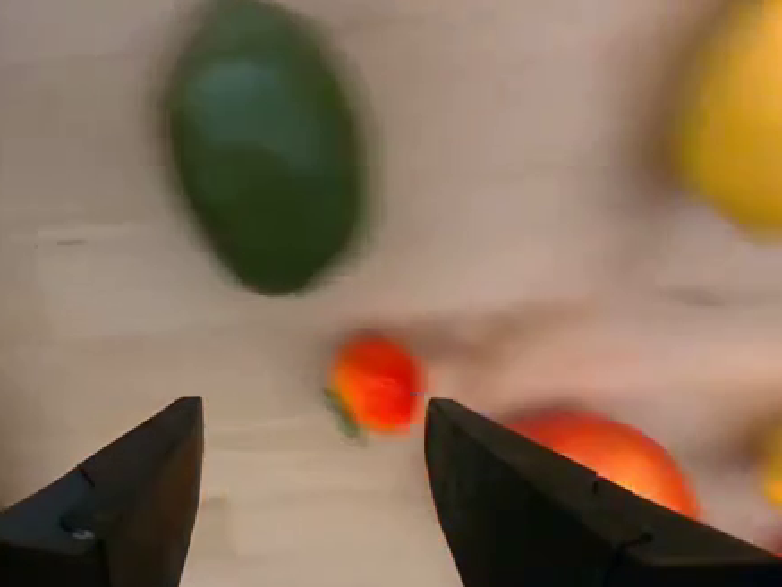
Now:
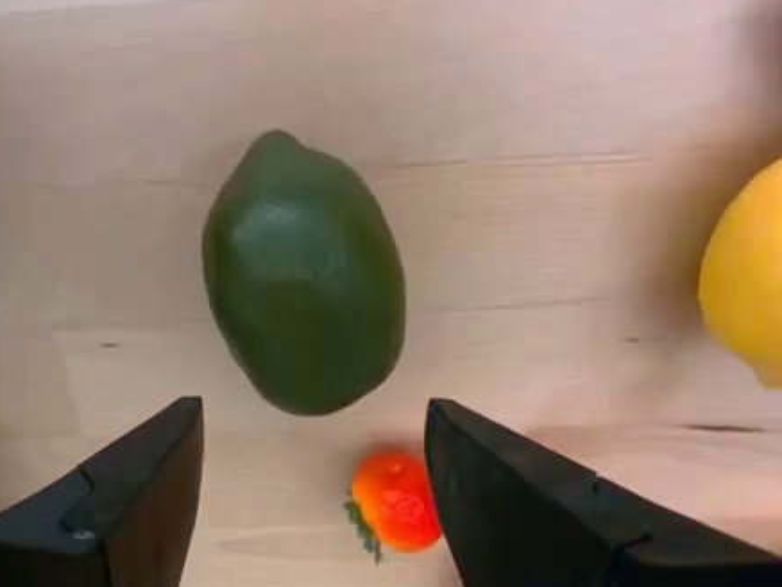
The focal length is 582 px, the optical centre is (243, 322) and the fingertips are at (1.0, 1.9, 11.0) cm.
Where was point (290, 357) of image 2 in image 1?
[263, 229]
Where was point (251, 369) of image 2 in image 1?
[222, 251]
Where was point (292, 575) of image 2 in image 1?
[276, 467]
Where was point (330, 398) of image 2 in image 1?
[301, 271]
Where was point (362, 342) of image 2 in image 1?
[332, 209]
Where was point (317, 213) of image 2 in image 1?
[280, 82]
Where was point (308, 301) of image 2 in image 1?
[275, 171]
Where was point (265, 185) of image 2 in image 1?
[225, 51]
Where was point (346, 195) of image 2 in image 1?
[309, 62]
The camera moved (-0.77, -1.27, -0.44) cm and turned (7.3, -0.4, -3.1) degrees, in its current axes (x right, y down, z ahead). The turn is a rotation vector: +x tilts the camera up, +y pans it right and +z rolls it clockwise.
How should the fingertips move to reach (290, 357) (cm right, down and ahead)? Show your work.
Match in image 1: (263, 229)
Lens distortion: small
With the camera's turn undone = (263, 229) rotated by (-7.3, 0.4, 3.1) degrees = (270, 305)
Shift in y = 305 - 357 = -52 px
Pixels from centre = 305 - 322 = -17 px
Depth = (focal length * move down - pixels from centre * move ahead) / shift = (582 * (-1.27) - (-17) * (-0.44)) / (-52) = (-739.14 - 7.48) / (-52) = -746.62 / (-52) = 14.4 cm
Right of the camera = (x - centre x) * depth / focal length = (290 - 243) * 14.4 / 582 = 1.2 cm
Down from the camera = (y - centre y) * depth / focal length = (357 - 322) * 14.4 / 582 = 0.9 cm
Offset = (right, down, depth) - fingertips = (1.2, 0.9, 14.4) - (1.0, 1.9, 11.0) = (0.2, -1.0, 3.4) cm
Is that point where the fingertips would close? no
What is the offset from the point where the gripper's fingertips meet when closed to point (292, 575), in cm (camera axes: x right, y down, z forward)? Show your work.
Match in image 1: (276, 467)
Lens distortion: small
With the camera's turn undone = (276, 467) rotated by (-7.3, 0.4, 3.1) degrees = (271, 551)
Shift in y = 551 - 575 = -24 px
Pixels from centre = 551 - 322 = 229 px
Depth = (focal length * move down - pixels from centre * move ahead) / shift = (582 * (-1.27) - 229 * (-0.44)) / (-24) = (-739.14 - (-100.76)) / (-24) = -638.38 / (-24) = 26.6 cm
Right of the camera = (x - centre x) * depth / focal length = (292 - 243) * 26.6 / 582 = 2.2 cm
Down from the camera = (y - centre y) * depth / focal length = (575 - 322) * 26.6 / 582 = 11.6 cm
Offset = (right, down, depth) - fingertips = (2.2, 11.6, 26.6) - (1.0, 1.9, 11.0) = (1.2, 9.7, 15.6) cm
Is that point where the fingertips would close? no
